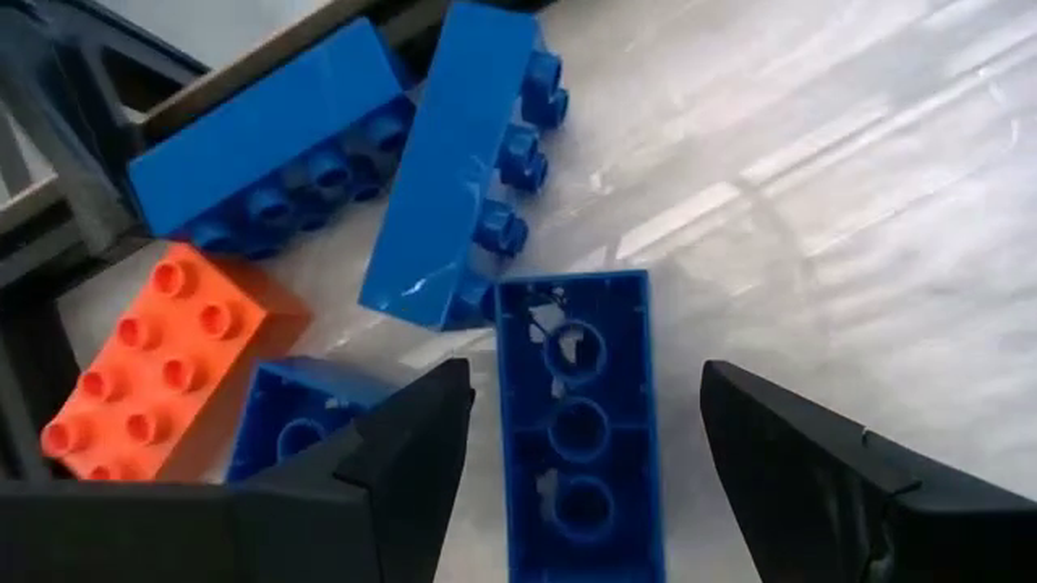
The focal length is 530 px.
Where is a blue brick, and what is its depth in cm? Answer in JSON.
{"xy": [247, 180], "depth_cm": 10.7}
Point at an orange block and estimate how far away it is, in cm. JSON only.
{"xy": [141, 426], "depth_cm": 12.1}
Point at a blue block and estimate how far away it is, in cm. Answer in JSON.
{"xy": [456, 232], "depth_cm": 9.8}
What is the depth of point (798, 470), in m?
0.072
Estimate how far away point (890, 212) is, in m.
0.116
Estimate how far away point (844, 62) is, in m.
0.118
